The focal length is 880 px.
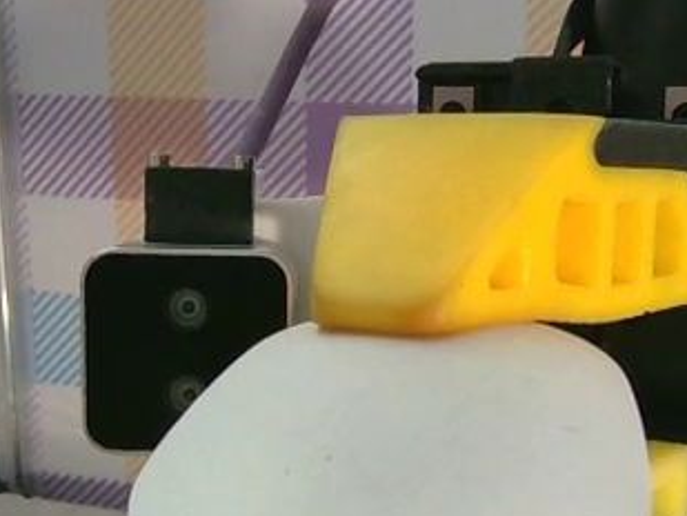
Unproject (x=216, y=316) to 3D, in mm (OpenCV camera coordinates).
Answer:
(-25, 12, 178)

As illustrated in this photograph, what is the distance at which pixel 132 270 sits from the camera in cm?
17.6

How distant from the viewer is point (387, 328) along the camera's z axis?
3.37 inches

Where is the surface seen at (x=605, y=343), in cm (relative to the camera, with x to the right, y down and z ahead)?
(4.5, 1.5, 14.7)

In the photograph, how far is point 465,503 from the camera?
61 millimetres

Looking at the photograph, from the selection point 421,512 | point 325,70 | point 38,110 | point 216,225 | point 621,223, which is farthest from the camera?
point 38,110

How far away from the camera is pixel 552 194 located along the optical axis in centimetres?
9.3

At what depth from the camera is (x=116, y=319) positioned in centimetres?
17.7

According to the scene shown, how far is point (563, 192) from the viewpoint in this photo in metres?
0.094

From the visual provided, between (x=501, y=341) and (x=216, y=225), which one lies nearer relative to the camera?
(x=501, y=341)

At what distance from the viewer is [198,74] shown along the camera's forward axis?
0.737 metres

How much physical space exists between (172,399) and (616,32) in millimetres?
142

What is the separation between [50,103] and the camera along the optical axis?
78.2 cm

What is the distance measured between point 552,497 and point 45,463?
0.867 metres

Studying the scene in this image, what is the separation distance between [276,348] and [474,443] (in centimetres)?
2.6

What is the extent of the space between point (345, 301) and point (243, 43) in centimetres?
66.2

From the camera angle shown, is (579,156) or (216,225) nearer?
(579,156)

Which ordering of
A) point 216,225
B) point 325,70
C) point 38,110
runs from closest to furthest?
point 216,225 → point 325,70 → point 38,110

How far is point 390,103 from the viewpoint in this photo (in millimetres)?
692

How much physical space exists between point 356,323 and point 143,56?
2.309 ft

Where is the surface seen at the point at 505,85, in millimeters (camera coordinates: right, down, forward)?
(32, -33, 167)

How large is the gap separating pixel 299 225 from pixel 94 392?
0.054 metres

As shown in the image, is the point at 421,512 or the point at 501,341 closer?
the point at 421,512
